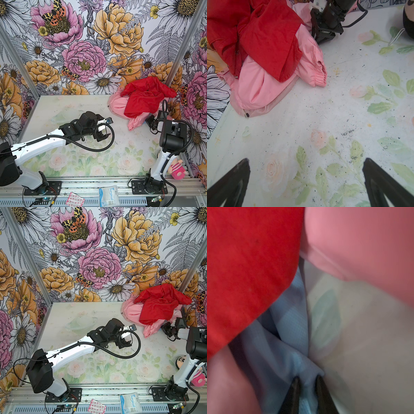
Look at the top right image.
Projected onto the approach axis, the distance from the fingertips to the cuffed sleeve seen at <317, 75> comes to 26 centimetres.
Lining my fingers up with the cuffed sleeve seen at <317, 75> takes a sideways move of 3 centimetres right.
